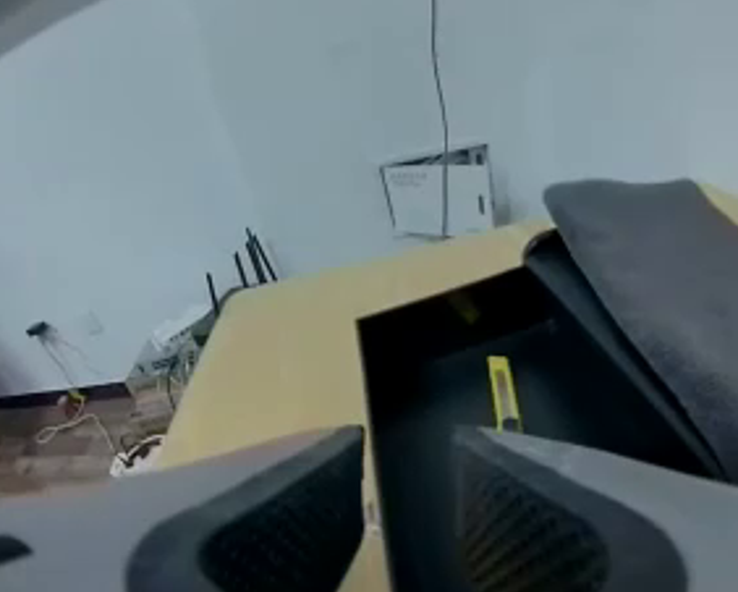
The point at x=354, y=90 — depth, in cm? Just the number.

85.1

The point at x=490, y=95 — depth, in cm? Just the number.

85.2

The point at x=234, y=134 — depth, in cm? Just the number.

90.7

The point at x=66, y=77 — depth, in cm? Just the number.

88.5

The point at x=684, y=100 — depth, in cm? Just the number.

35.6

The point at x=66, y=294 — depth, in cm? Just the number.

128.3

